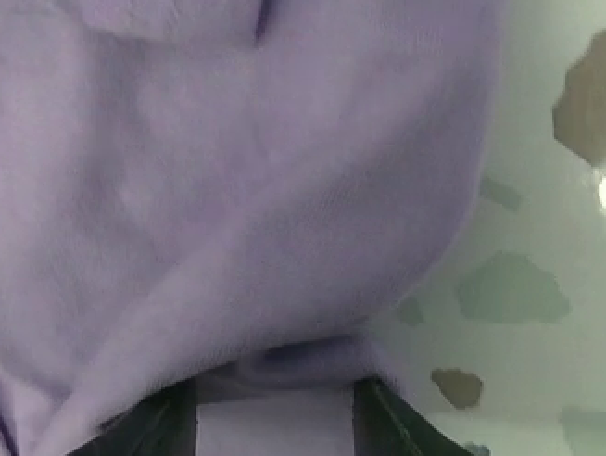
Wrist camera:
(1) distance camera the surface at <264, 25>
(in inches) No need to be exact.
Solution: 5 in
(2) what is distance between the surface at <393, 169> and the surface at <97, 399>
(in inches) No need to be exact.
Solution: 3 in
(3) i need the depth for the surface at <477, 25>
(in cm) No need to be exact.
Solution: 12 cm
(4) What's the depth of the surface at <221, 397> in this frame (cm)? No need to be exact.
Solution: 16 cm
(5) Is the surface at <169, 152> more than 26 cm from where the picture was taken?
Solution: no
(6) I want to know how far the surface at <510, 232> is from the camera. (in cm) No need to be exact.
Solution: 13 cm
